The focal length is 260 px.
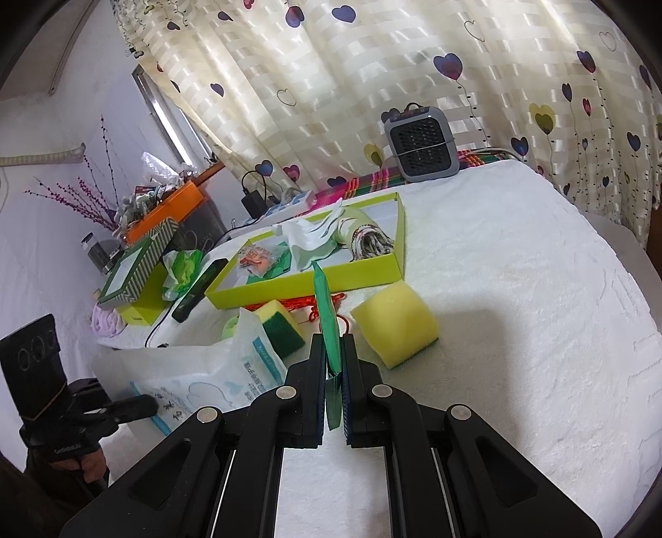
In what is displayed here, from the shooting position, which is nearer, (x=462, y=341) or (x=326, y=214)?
(x=462, y=341)

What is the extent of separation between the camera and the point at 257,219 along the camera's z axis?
2.070 ft

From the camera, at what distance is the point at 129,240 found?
24.75 inches

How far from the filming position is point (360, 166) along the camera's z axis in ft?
1.91

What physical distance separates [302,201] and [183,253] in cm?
33.1

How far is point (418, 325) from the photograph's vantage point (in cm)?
17.0

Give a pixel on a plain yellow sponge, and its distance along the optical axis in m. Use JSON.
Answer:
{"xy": [395, 327], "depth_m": 0.178}

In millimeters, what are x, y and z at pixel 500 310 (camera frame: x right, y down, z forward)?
(137, 26, 170)

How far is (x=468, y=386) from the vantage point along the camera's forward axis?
0.14 metres

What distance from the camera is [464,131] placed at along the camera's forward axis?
1.498 ft

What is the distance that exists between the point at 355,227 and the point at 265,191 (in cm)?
47.6

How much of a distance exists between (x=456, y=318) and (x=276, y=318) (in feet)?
0.51

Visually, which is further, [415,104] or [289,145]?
[289,145]

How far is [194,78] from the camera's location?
1.376 feet

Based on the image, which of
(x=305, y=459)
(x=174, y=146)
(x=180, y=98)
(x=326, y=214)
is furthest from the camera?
(x=174, y=146)

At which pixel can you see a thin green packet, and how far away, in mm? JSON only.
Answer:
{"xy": [325, 315], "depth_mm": 113}

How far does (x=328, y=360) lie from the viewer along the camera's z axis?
0.333 ft

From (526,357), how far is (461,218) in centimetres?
19.8

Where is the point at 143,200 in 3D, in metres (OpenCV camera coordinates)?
(-0.516, -0.213, 0.545)
